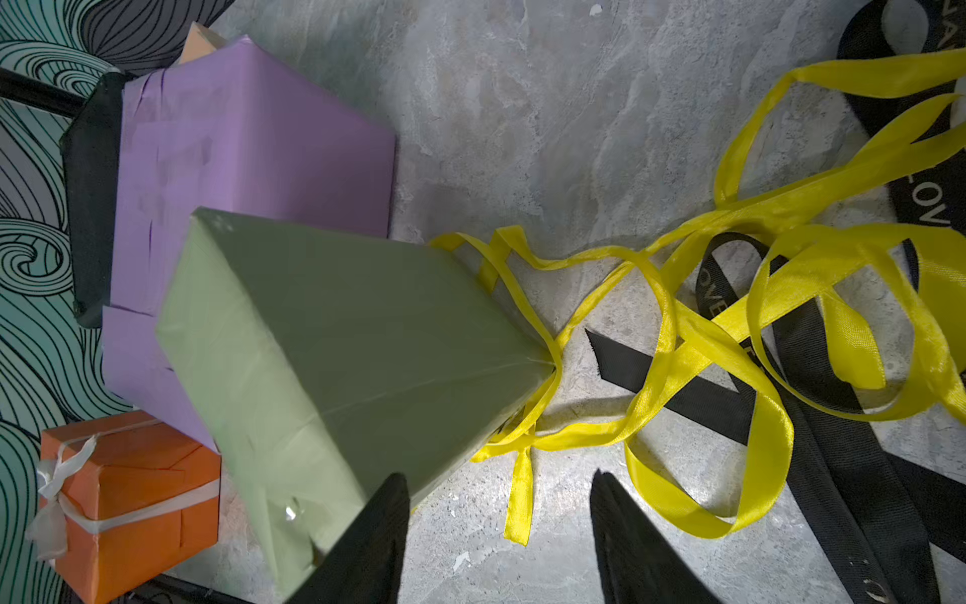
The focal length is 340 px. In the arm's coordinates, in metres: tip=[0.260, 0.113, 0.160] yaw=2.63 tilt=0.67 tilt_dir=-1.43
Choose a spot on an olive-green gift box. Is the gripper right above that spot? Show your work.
Olive-green gift box: pixel (340, 355)
Going straight down, the gripper lands at: (591, 387)
Error right in the image ≈ -0.067 m
Error up in the image ≈ 0.031 m
Image right, in the arm's axes = (cos(yaw), sin(yaw)) = (cos(2.63), sin(2.63)) = (-0.872, 0.490)
Image up, in the arm's axes = (-sin(yaw), cos(yaw)) = (-0.490, -0.872)
Move = error right × image right + error up × image up = -0.067 × (-0.872, 0.490) + 0.031 × (-0.490, -0.872) = (0.043, -0.060) m
Target = tip + move = (0.260, 0.113) + (0.043, -0.060) = (0.303, 0.053) m
Distance to move = √(0.043² + (-0.060)²) = 0.074 m
Lined up (within 0.02 m)? 0.074 ≥ 0.02, so no
